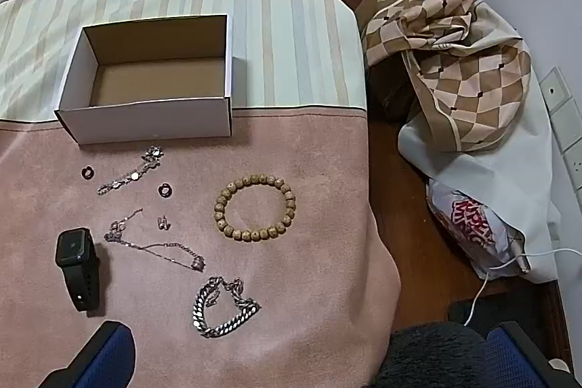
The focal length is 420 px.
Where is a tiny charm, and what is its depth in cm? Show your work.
Pixel: (209, 294)
Opposite edges: (204, 285), (235, 328)
Apparent size = √((235 − 204)² + (328 − 285)²) = 53 px
True size ≈ 5.0 cm
Distance from the camera = focal length × true size ÷ apparent size = 420 × 5.0 ÷ 53 = 39.6 cm
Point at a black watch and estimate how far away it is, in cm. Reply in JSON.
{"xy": [77, 257], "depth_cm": 32.4}
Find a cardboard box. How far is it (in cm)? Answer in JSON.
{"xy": [137, 79], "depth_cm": 45.4}
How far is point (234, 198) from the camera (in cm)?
41.5
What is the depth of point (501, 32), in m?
0.76
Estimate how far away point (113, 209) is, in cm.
39.3
